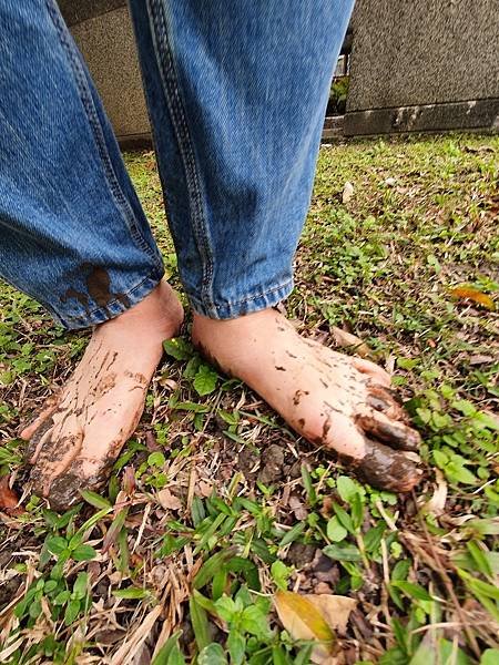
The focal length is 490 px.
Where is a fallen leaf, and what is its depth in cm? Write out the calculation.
Position in the image: (314, 620)
Edges: (276, 593), (335, 634)
Apparent size = √((335 − 276)² + (634 − 593)²) = 72 px
Actual size ≈ 5.5 cm
Distance = focal length × actual size / apparent size = 490 × 5.5 / 72 = 37.4 cm
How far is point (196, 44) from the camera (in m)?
0.34
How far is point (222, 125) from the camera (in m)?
0.37
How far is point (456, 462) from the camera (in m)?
0.44
